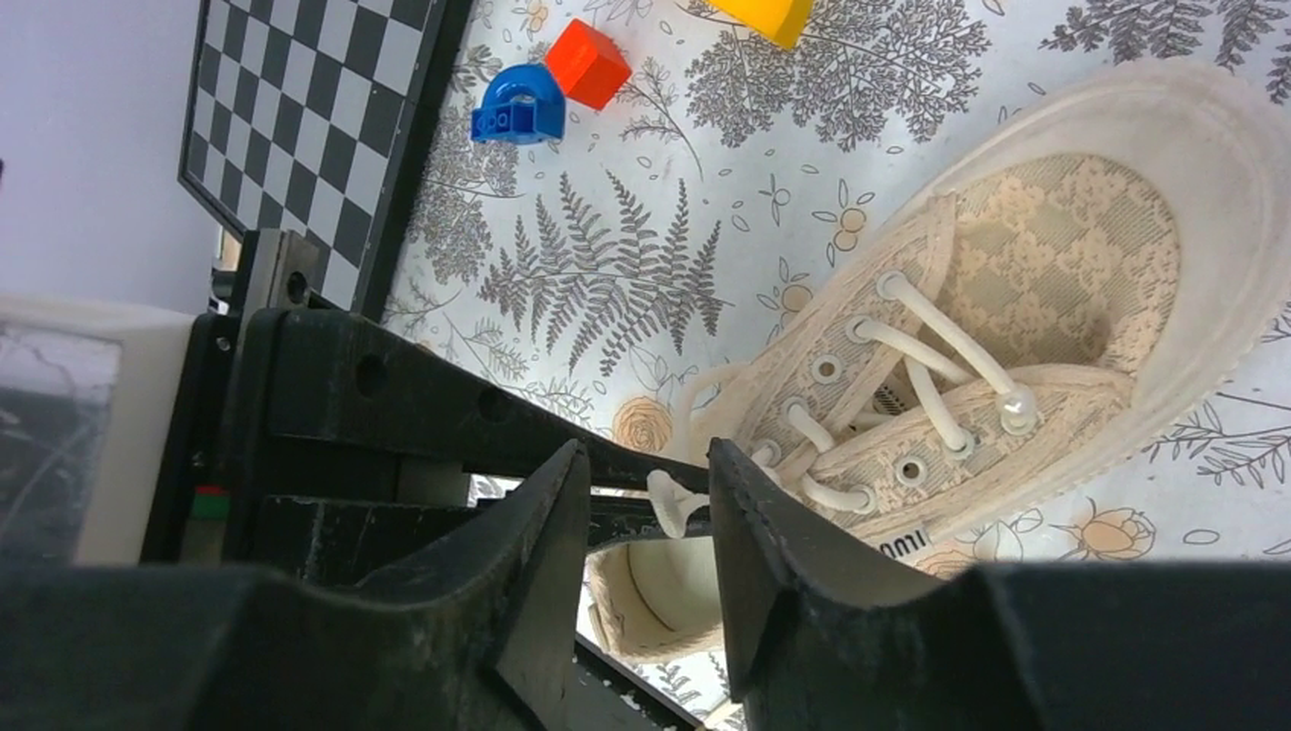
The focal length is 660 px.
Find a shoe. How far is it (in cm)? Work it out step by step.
Location: (1060, 296)
Edge pixels: (910, 202), (1113, 462)
Apparent size = sqrt((1113 - 910)**2 + (462 - 202)**2) = 330 px
Physical size ~ 9.2 cm
Depth = focal length * physical size / apparent size = 660 * 9.2 / 330 = 18.4 cm
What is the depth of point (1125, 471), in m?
0.206
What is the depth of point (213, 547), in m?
0.106
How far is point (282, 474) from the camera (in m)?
0.111
